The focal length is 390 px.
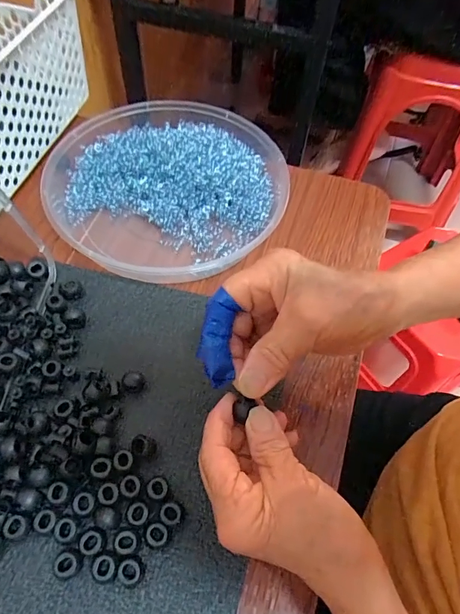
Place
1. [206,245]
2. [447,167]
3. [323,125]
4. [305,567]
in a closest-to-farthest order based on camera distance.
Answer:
[305,567] < [206,245] < [323,125] < [447,167]

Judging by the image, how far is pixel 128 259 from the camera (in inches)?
15.24

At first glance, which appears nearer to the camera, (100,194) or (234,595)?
(234,595)

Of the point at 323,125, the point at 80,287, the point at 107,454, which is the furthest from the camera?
the point at 323,125

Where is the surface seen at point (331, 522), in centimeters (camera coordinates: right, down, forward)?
(5.2, 11.2, 19.0)

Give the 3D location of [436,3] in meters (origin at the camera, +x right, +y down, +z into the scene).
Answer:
(0.352, -0.511, 0.770)

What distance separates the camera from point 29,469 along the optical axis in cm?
25.0

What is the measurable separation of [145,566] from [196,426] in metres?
0.100

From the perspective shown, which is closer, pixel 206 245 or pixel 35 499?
pixel 35 499

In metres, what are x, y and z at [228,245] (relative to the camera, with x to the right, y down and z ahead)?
(-0.003, -0.056, 0.394)

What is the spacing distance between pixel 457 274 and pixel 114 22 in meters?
0.810

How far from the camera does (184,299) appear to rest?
1.155 feet

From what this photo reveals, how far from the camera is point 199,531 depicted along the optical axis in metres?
0.244

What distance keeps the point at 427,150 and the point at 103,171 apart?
112.8 centimetres

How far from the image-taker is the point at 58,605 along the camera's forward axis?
0.707ft

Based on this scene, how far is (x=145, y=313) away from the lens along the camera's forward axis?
34.3cm

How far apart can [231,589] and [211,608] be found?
1.6 centimetres

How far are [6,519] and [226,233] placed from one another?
308mm

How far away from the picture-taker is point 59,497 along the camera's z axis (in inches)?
9.55

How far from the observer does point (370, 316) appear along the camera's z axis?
22.5 centimetres

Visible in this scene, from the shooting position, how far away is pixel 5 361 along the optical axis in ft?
0.942

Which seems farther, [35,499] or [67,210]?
[67,210]

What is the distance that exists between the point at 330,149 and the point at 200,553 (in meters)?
1.068
